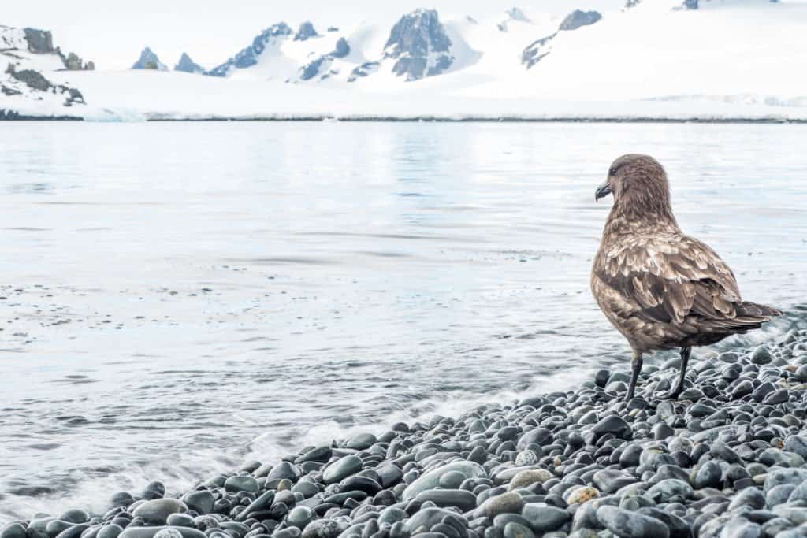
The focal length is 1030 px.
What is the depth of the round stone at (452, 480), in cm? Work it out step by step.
Opposite edges: (439, 479), (465, 479)
Real span ≈ 12.3 cm
Span in the image = 465 - 439 = 26 px
Distance = focal length * real span / span in the image = 1030 * 12.3 / 26 = 487.3 cm
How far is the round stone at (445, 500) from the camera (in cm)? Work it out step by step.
Opposite edges: (416, 496), (475, 507)
Real span ≈ 25.8 cm
Span in the image = sqrt((475 - 416)^2 + (507 - 496)^2) = 60 px
Distance = focal length * real span / span in the image = 1030 * 25.8 / 60 = 442.9 cm
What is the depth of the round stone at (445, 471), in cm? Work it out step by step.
Opposite edges: (402, 493), (483, 468)
Real span ≈ 39.4 cm
Span in the image = sqrt((483 - 402)^2 + (493 - 468)^2) = 85 px
Distance = focal length * real span / span in the image = 1030 * 39.4 / 85 = 477.4 cm
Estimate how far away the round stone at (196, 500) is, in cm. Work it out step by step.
Opposite edges: (181, 499), (215, 499)
Real span ≈ 16.2 cm
Span in the image = 215 - 181 = 34 px
Distance = focal length * real span / span in the image = 1030 * 16.2 / 34 = 490.8 cm
